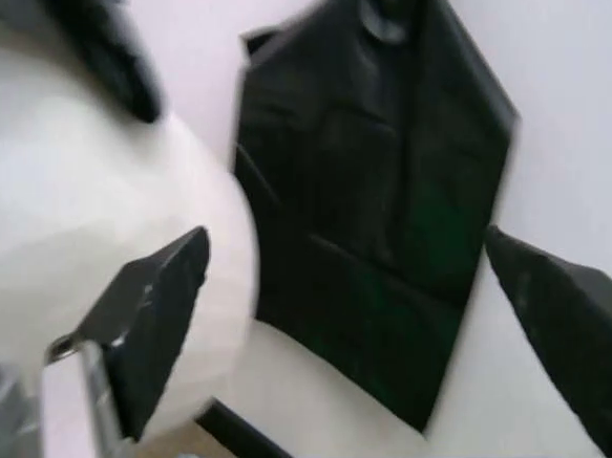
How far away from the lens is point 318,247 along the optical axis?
1.370ft

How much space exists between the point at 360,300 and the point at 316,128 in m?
0.159

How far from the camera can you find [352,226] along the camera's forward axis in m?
0.394

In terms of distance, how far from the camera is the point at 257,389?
531 mm

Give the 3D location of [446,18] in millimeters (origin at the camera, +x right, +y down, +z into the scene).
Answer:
(138, -155, 331)

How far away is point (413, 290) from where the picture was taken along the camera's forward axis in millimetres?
372

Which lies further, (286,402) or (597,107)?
(286,402)

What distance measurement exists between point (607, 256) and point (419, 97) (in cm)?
21.8

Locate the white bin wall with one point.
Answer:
(93,221)

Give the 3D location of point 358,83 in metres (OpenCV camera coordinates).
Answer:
(0.057, -0.119, 0.372)

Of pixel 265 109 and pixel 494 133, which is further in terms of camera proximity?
pixel 265 109

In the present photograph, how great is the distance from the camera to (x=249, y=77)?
0.415 meters

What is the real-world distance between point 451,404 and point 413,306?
4.73 inches

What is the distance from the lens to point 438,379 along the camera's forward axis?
37.2 cm

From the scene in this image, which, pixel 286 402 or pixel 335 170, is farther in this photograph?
pixel 286 402

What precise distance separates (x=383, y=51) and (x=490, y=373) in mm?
298

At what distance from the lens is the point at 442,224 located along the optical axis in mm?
350

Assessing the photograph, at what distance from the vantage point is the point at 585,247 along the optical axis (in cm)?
33.4
